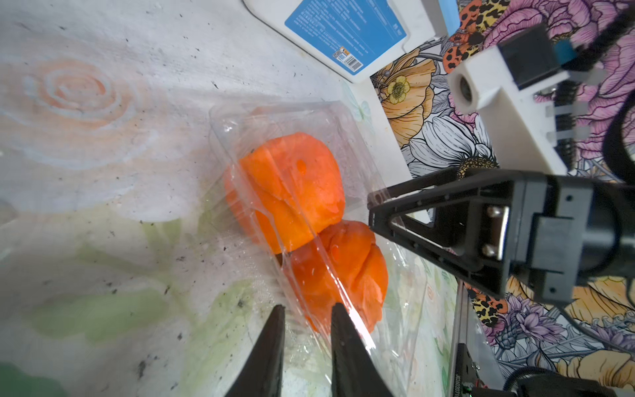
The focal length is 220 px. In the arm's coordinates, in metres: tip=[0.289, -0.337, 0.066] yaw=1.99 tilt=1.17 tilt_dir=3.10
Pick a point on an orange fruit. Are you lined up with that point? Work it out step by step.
Orange fruit: at (292, 170)
Spot straight below the gripper: (236, 320)
Offset right in the image ≈ -0.008 m, after correcting for the viewing angle (in raw pixels, the point is right of the landing spot)
Offset up in the image ≈ 0.070 m
Image right, in the arm's axes = (cos(yaw), sin(yaw)) = (cos(1.99), sin(1.99)) = (-0.407, 0.913)
Image up, in the arm's axes = (-sin(yaw), cos(yaw)) = (-0.913, -0.407)
Move = offset right * image right + offset up * image up = -0.008 * (-0.407, 0.913) + 0.070 * (-0.913, -0.407) = (-0.061, -0.036) m
Target = tip + move = (0.289, -0.337) + (-0.061, -0.036) = (0.228, -0.373) m
Length of the move = sqrt((-0.061)^2 + (-0.036)^2) = 0.071 m
Lined up (within 0.02 m)? 0.071 >= 0.02, so no
